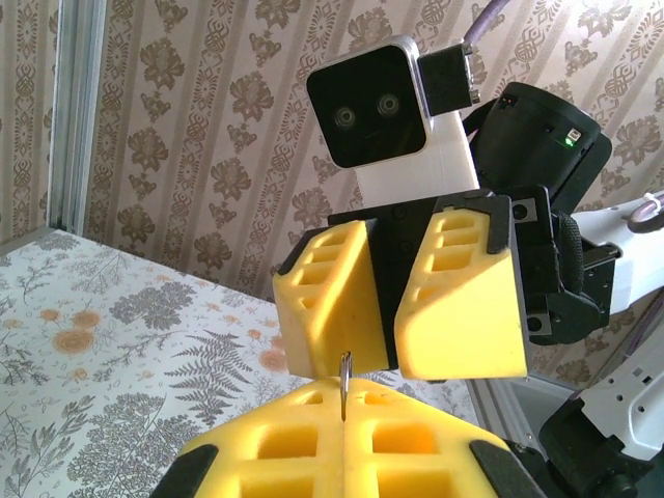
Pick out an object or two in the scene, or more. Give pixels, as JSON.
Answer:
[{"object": "keyring", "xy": [342, 379]}]

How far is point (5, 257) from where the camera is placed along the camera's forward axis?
1.799 ft

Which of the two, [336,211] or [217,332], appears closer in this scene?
[217,332]

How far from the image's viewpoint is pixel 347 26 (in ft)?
1.86

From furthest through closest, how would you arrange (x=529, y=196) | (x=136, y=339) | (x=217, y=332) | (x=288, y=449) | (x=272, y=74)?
1. (x=272, y=74)
2. (x=217, y=332)
3. (x=136, y=339)
4. (x=529, y=196)
5. (x=288, y=449)

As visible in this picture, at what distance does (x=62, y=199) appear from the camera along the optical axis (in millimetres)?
673

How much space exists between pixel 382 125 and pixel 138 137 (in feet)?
1.99

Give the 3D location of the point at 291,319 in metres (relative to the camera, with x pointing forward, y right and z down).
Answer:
(0.112, -0.012, 0.019)

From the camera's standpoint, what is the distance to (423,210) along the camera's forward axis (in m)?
0.16

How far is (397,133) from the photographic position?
0.16 m

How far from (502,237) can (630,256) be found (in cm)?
20.1

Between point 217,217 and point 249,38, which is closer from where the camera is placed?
point 249,38

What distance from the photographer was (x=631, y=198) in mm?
626

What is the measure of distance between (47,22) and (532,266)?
2.246 feet

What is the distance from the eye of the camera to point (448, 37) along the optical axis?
56.3 centimetres

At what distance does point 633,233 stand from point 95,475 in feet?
1.51

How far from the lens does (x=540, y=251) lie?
0.513 ft

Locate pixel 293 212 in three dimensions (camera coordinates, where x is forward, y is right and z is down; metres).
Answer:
(0.676, -0.071, -0.063)
